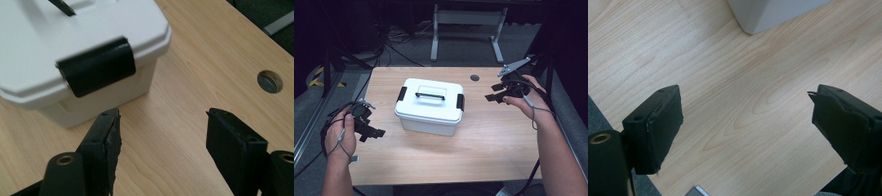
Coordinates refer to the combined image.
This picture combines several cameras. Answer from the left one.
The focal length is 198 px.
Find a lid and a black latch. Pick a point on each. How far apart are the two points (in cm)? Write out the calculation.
Lid: pixel (23, 41), depth: about 18.4 cm
Black latch: pixel (96, 65), depth: about 18.3 cm
Difference across the image: about 7.3 cm
Depth difference = 18.4 - 18.3 = 0.1 cm
Straight-line distance = sqrt(difference across the image^2 + depth difference^2) = sqrt(7.3^2 + 0.1^2) = 7.3 cm
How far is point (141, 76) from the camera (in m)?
0.266
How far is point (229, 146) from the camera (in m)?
0.082
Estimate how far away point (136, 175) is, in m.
0.284
